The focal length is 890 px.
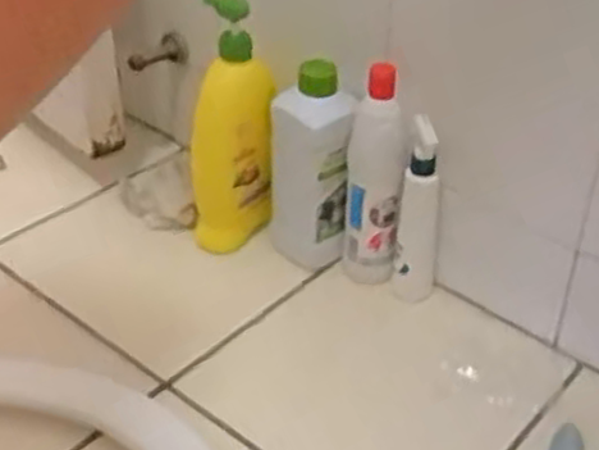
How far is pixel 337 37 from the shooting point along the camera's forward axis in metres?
0.928

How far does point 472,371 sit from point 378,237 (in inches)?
7.14

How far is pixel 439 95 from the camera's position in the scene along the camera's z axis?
0.998m

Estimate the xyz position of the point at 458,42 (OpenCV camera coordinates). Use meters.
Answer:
(0.180, -0.206, 0.993)

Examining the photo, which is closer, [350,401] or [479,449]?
[479,449]

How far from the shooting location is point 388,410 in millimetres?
881

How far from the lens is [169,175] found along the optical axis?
111.3 centimetres

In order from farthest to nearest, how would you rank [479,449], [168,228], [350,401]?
[168,228], [350,401], [479,449]

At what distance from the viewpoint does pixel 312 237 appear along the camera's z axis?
1012 mm

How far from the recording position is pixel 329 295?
1015mm

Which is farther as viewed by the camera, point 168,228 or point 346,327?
point 168,228

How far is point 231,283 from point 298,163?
0.183 meters

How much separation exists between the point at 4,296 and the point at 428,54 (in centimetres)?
53.2

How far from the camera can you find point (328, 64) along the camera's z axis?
3.079 ft

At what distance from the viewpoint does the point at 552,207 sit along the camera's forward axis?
874mm

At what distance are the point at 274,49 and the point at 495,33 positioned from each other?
0.800 ft

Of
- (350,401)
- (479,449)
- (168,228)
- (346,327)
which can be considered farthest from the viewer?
(168,228)

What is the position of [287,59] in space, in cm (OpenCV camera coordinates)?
(-1.2, -17.7, 96.2)

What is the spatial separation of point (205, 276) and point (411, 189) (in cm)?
29.1

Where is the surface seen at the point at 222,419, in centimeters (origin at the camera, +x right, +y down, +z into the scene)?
(-7.3, 18.7, 87.6)

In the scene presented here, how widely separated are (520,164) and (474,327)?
7.26 inches

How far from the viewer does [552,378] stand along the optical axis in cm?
88.5

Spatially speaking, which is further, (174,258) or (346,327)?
(174,258)
